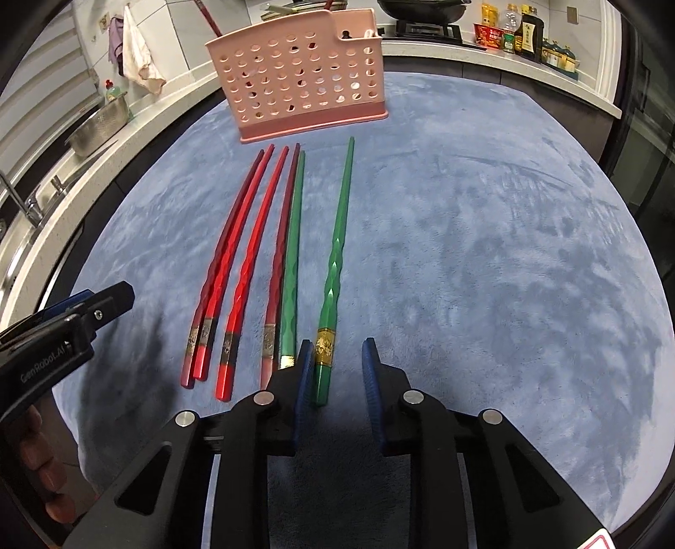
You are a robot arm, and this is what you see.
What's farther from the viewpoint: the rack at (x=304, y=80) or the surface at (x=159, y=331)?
rack at (x=304, y=80)
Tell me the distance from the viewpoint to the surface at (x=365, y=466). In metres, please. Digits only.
0.100
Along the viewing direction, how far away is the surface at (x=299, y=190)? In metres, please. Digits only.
0.203
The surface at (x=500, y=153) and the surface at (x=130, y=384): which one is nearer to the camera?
surface at (x=130, y=384)
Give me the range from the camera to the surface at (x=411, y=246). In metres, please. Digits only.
0.161
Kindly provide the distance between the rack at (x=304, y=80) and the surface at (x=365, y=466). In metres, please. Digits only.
0.329
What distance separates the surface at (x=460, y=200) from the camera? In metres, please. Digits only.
0.177
